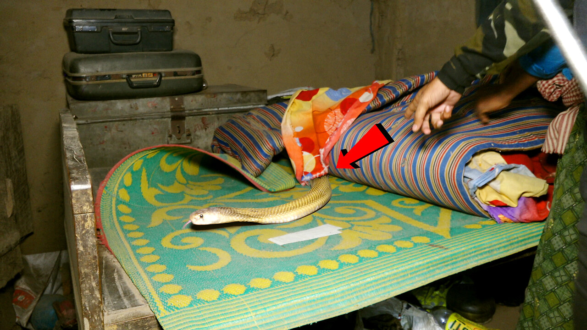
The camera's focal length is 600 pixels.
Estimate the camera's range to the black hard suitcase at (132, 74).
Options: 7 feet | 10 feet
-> 7 feet
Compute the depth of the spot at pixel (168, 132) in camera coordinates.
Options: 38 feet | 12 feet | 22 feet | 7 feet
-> 7 feet
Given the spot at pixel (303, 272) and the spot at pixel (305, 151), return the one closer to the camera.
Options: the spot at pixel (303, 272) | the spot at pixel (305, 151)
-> the spot at pixel (303, 272)
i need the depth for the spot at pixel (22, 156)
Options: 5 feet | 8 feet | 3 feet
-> 8 feet
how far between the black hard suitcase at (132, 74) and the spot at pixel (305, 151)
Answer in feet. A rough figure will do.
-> 2 feet
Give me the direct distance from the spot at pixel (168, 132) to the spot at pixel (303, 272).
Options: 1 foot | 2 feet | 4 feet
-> 4 feet
